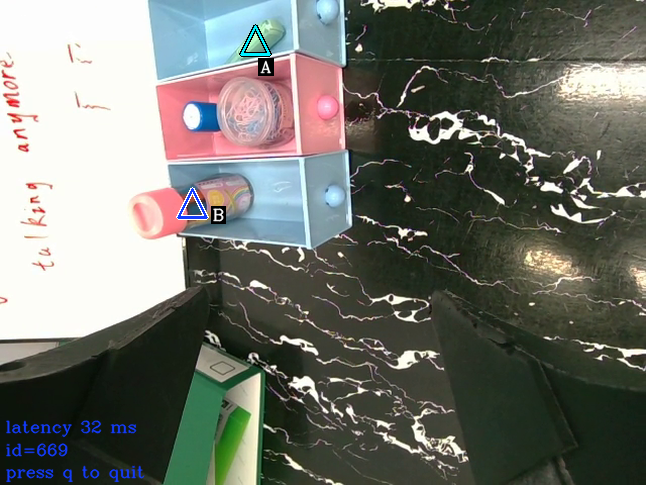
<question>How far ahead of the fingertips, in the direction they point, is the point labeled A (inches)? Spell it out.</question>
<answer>Eleven inches.</answer>
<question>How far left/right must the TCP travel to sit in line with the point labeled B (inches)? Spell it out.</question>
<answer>Left five inches.</answer>
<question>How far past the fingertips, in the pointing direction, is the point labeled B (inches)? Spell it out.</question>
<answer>Seven inches.</answer>
